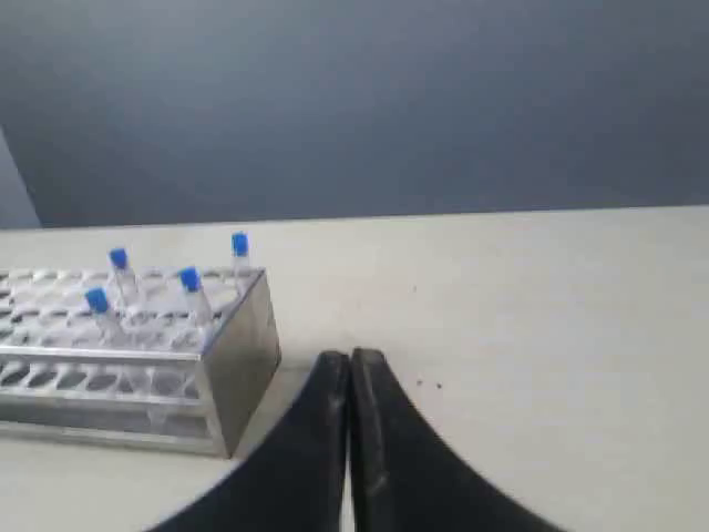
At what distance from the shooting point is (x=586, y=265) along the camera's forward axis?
542 millimetres

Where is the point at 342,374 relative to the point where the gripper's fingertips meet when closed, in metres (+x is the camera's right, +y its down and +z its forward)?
(-0.001, -0.007, -0.018)

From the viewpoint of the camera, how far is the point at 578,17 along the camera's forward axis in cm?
75.2

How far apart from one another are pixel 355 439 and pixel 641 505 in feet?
0.958

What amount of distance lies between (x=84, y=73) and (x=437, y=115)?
0.691 meters

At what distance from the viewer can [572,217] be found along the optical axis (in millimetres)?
638

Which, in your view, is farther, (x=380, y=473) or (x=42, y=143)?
(x=42, y=143)

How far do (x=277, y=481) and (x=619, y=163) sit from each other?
33.80 inches

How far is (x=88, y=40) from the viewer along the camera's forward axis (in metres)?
1.026

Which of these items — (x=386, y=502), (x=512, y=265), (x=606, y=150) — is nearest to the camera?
(x=386, y=502)

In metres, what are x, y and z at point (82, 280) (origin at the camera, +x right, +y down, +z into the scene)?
(-0.228, 0.032, 0.464)

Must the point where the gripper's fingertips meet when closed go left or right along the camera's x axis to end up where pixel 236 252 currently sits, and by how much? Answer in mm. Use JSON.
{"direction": "left", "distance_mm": 88}

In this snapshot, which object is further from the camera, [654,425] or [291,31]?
[291,31]

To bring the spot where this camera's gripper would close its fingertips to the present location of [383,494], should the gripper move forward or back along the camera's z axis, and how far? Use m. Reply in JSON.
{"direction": "back", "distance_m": 0.054}

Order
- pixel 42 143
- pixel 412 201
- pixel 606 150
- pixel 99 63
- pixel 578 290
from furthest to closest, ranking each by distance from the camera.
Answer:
pixel 42 143 > pixel 99 63 > pixel 412 201 > pixel 606 150 > pixel 578 290

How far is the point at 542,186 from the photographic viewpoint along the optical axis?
857 mm

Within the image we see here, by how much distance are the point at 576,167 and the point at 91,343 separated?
71.0 cm

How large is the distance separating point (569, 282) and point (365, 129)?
0.491 metres

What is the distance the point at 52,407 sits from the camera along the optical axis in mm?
402

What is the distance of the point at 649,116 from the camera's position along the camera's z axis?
778mm

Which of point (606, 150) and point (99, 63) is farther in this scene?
point (99, 63)

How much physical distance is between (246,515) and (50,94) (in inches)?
49.22

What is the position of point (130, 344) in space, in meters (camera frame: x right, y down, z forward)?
(-0.151, 0.069, 0.372)

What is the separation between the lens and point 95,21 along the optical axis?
1.003m

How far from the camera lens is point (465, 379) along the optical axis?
1.380 feet

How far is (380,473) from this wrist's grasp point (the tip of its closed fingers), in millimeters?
48

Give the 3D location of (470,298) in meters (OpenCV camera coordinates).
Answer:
(0.111, 0.053, 0.516)
